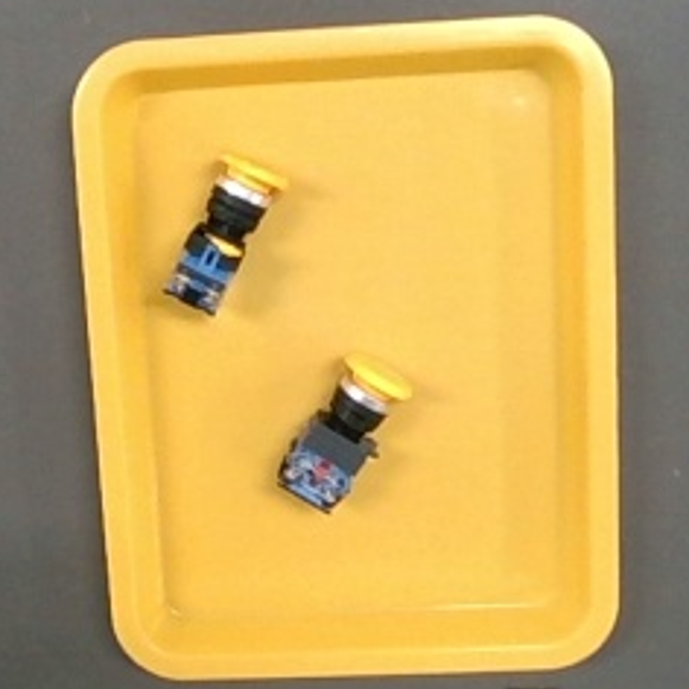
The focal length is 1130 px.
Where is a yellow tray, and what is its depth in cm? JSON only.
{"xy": [433, 240], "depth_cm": 59.1}
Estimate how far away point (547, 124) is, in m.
0.58
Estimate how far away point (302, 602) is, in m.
0.62
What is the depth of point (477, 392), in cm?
60.1
